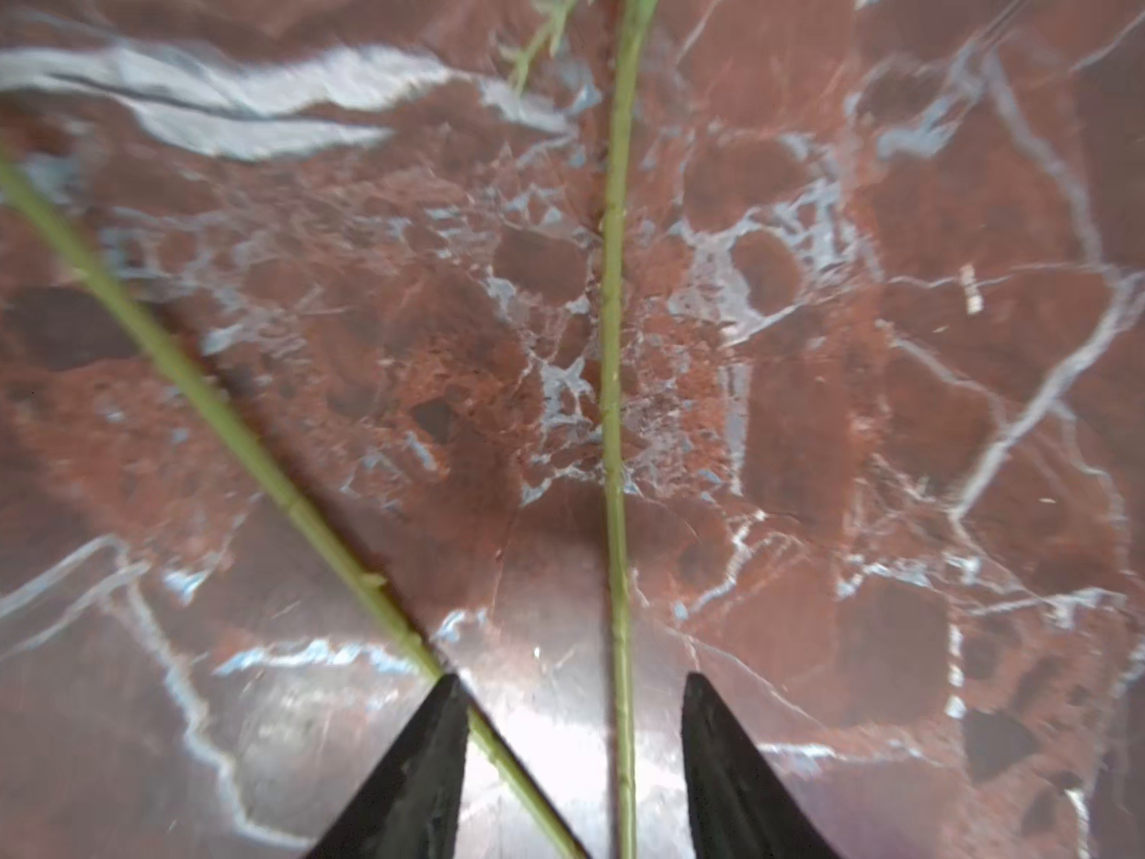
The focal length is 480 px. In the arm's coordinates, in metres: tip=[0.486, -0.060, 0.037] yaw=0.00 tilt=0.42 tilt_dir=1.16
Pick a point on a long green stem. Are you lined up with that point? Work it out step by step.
Long green stem: pixel (205, 398)
Spot straight below the gripper: (551, 642)
Gap right in the picture ≈ -0.071 m
Gap up in the picture ≈ 0.056 m
Picture right, in the arm's axes = (cos(yaw), sin(yaw)) = (cos(0.00), sin(0.00)) = (1.000, 0.000)
Picture up, in the arm's axes = (-sin(yaw), cos(yaw)) = (0.000, 1.000)
Move = gap right × picture right + gap up × picture up = -0.071 × (1.000, 0.000) + 0.056 × (0.000, 1.000) = (-0.071, 0.056) m
Target = tip + move = (0.486, -0.060) + (-0.071, 0.056) = (0.415, -0.004) m
Length of the move = √((-0.071)² + 0.056²) = 0.090 m
Lined up (within 0.02 m)? 0.090 ≥ 0.02, so no
